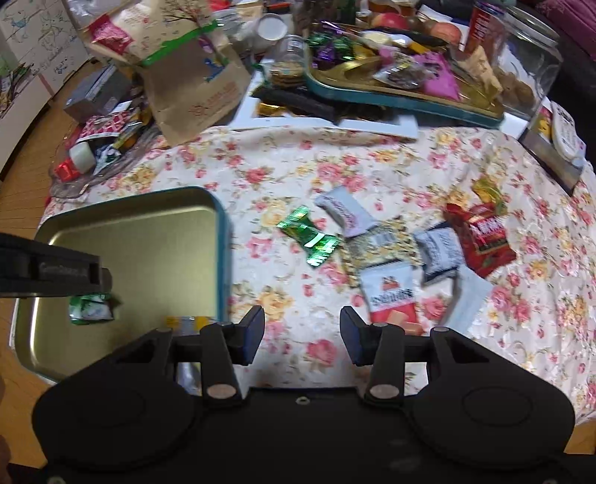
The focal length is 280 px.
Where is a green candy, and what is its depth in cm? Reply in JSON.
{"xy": [309, 236], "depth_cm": 24.5}
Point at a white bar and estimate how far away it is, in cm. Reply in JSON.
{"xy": [345, 214], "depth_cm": 24.7}
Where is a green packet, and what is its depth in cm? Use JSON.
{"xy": [91, 307], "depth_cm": 21.4}
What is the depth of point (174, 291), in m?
0.241
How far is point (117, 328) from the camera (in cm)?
22.6
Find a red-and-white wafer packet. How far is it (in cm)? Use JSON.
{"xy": [391, 298], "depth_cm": 21.7}
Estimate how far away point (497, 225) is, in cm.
22.0
